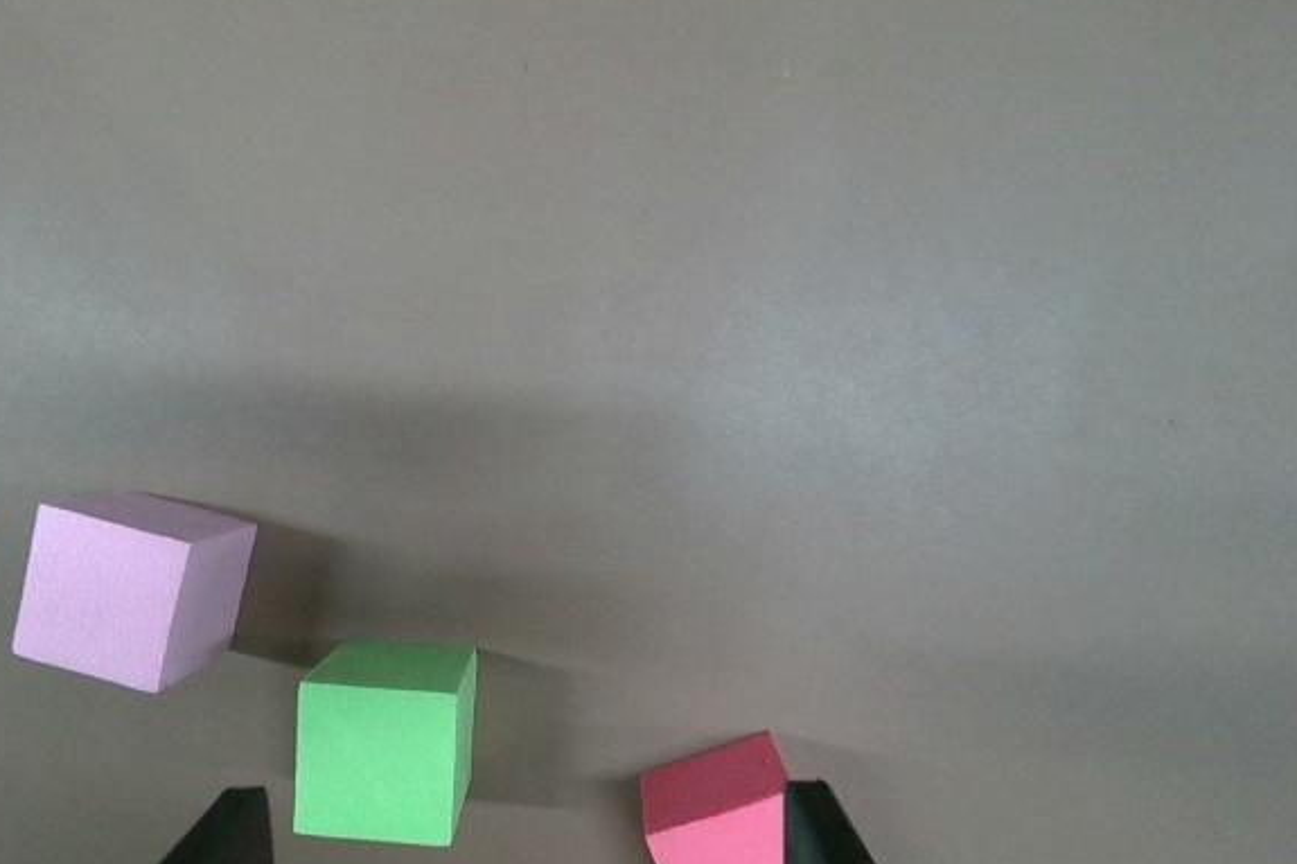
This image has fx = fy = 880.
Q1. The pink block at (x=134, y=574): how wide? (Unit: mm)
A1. roughly 80 millimetres

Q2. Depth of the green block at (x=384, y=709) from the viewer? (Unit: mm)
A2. Roughly 327 millimetres.

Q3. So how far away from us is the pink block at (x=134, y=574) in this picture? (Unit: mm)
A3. Roughly 324 millimetres from the viewpoint.

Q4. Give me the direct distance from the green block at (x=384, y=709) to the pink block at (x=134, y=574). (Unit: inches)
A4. It comes to 4 inches.

